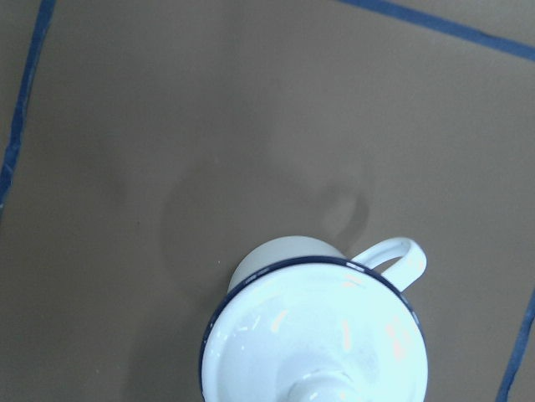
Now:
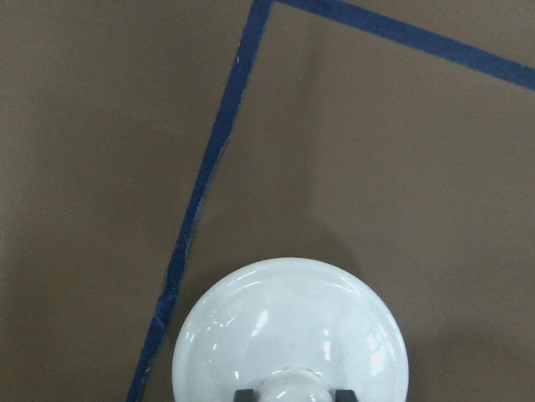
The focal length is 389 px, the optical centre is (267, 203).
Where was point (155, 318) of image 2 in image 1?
[5, 165]
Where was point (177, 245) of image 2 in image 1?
[17, 106]
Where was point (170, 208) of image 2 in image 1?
[10, 79]
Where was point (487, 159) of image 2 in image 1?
[234, 27]
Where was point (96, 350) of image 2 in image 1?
out of view
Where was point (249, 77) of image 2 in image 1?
out of view
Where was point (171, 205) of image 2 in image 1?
[11, 76]
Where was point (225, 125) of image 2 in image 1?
[45, 13]
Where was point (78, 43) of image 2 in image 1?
out of view
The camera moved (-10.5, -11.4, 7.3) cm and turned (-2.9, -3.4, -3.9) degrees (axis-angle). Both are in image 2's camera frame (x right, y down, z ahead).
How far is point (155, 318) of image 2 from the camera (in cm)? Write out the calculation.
Match in image 1: (5, 165)
Lens distortion: small
Without the rotation = (5, 165) rotated by (2.9, 3.4, 3.9) degrees = (39, 130)
Shift in y = 130 - 318 = -188 px
Pixels from centre = 130 - 203 = -73 px
Depth = (focal length * move down - pixels from centre * move ahead) / shift = (389 * (-11.4) - (-73) * 7.3) / (-188) = (-4434.6 - (-532.9)) / (-188) = -3901.7 / (-188) = 20.8 cm
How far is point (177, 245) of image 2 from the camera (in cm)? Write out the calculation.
Match in image 1: (17, 106)
Lens distortion: small
Without the rotation = (17, 106) rotated by (2.9, 3.4, 3.9) degrees = (53, 73)
Shift in y = 73 - 245 = -172 px
Pixels from centre = 73 - 203 = -130 px
Depth = (focal length * move down - pixels from centre * move ahead) / shift = (389 * (-11.4) - (-130) * 7.3) / (-172) = (-4434.6 - (-949)) / (-172) = -3485.6 / (-172) = 20.3 cm
